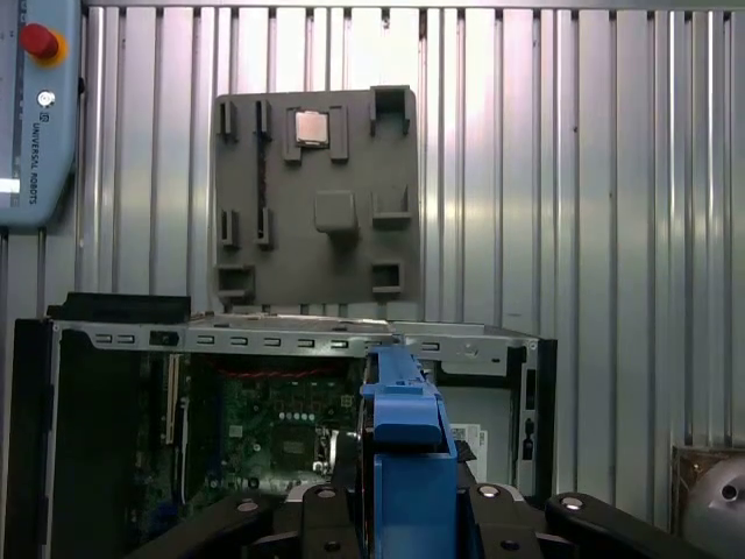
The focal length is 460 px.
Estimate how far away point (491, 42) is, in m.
0.486
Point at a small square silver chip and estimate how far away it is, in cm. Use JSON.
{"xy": [311, 125], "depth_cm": 46.5}
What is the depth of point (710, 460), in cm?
46.1
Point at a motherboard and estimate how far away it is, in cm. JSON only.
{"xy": [231, 424], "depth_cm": 45.7}
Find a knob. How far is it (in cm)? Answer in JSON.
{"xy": [37, 40], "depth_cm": 43.3}
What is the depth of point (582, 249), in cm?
47.9
